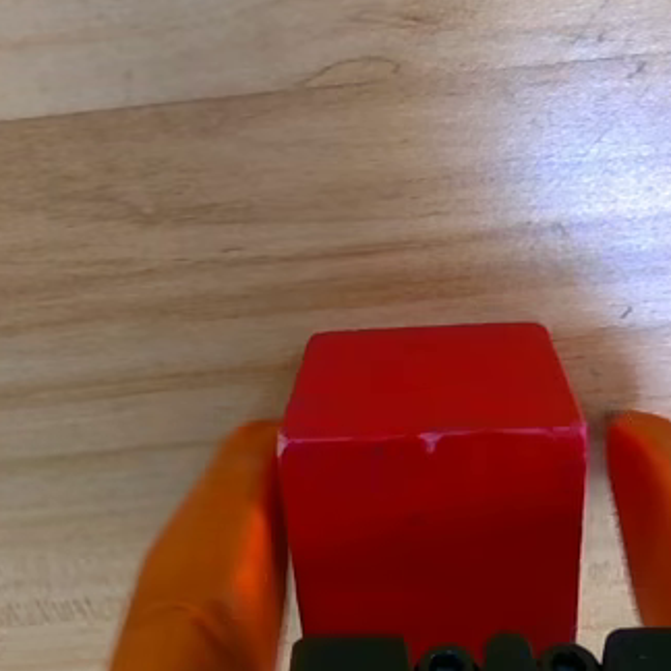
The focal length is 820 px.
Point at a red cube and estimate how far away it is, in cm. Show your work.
Position in the image: (429, 498)
Opposite edges: (282, 501), (584, 486)
Size in pixels = sqrt((584 - 282)^2 + (501 - 486)^2) = 302 px
Actual size: about 3.9 cm
Distance = focal length * actual size / size in pixels = 820 * 3.9 / 302 = 10.6 cm
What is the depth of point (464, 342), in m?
0.130
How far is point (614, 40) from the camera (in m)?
0.120
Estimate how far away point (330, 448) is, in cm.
10.4
